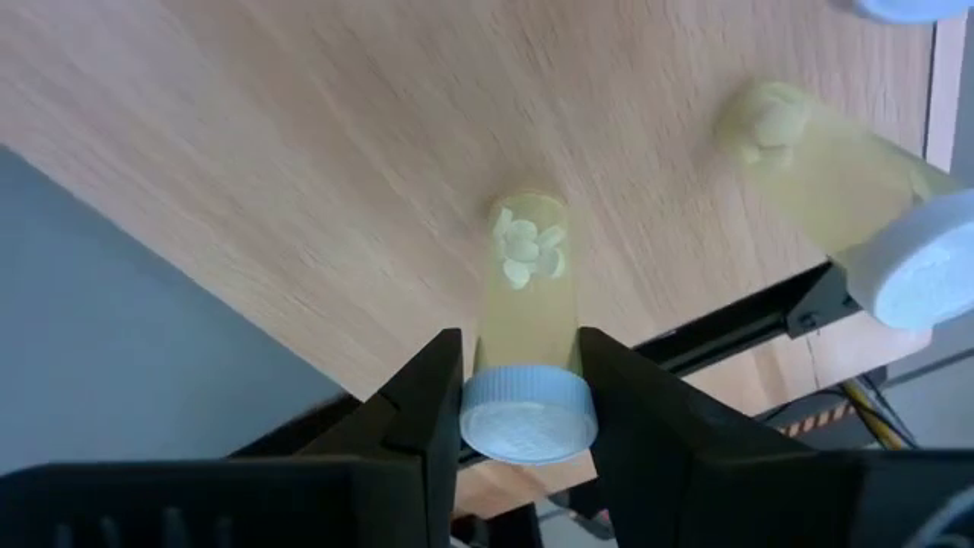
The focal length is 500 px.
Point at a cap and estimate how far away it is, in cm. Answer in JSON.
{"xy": [528, 425], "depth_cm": 8.6}
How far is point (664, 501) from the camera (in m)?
0.066
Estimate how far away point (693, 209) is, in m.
0.143
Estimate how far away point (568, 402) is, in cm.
8.4
